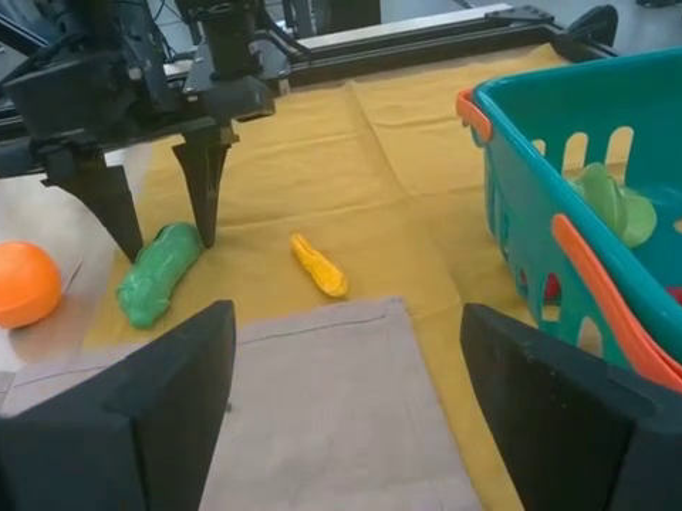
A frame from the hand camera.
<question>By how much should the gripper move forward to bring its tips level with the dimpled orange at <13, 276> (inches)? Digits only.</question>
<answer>6.4</answer>
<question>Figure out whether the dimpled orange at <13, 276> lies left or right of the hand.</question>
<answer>left</answer>
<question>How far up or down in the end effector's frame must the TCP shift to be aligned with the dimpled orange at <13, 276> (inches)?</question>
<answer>2.2 down</answer>
